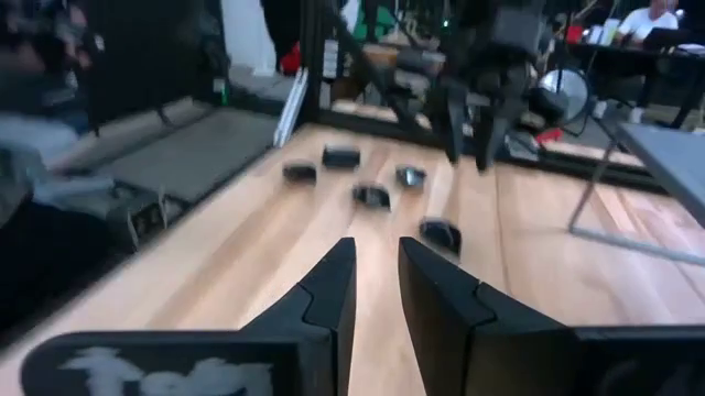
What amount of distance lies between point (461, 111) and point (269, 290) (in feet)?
0.829

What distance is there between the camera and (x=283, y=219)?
1.472 ft

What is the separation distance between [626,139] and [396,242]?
273 millimetres

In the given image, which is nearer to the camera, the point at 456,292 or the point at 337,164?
the point at 456,292

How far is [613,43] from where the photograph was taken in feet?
10.576

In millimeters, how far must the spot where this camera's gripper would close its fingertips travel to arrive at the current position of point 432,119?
290

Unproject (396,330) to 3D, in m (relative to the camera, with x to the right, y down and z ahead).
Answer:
(0.041, 0.118, 0.321)

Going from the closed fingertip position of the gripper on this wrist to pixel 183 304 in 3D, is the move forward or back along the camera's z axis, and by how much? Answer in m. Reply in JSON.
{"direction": "forward", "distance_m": 0.213}

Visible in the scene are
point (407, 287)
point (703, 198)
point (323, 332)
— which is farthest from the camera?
point (703, 198)

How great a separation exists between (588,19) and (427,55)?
154.56 inches

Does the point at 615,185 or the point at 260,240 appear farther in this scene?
the point at 615,185

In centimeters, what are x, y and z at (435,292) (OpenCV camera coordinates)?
(1.8, 1.9, 7.4)

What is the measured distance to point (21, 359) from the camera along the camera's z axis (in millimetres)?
267

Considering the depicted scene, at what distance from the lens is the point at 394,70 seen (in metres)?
0.352

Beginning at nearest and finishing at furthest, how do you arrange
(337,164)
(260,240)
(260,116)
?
(260,240) → (337,164) → (260,116)

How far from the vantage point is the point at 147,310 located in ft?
1.028

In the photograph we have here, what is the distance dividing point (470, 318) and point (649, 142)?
0.409 m

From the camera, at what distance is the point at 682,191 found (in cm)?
26.9

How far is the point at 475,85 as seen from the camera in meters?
0.351

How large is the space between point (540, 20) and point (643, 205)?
420mm

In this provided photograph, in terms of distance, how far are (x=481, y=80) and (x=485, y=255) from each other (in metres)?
0.200

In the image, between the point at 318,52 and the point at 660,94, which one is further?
the point at 660,94

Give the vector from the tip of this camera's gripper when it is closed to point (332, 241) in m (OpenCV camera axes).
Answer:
(-0.032, 0.031, 0.311)

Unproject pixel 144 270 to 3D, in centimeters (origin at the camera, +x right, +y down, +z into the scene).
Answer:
(-20.4, 7.1, 35.4)

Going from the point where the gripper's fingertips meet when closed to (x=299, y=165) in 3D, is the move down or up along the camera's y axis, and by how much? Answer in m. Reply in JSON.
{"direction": "up", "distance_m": 0.069}

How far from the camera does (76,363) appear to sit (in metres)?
0.034

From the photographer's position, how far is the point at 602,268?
1.378 ft
